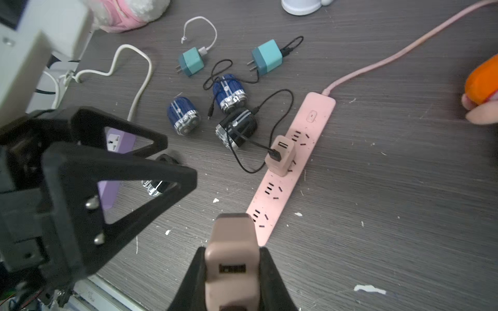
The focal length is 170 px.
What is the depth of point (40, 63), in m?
0.095
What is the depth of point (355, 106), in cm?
27.4
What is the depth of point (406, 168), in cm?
23.4
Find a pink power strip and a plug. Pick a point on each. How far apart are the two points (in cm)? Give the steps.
Pink power strip: at (274, 191), depth ≈ 25.3 cm
Plug: at (282, 145), depth ≈ 23.1 cm
Difference across the image ≈ 6.2 cm
Depth difference = 25.3 − 23.1 = 2.2 cm
Straight-line distance = √(difference across the image² + depth difference²) = √(6.2² + 2.2²) = 6.6 cm
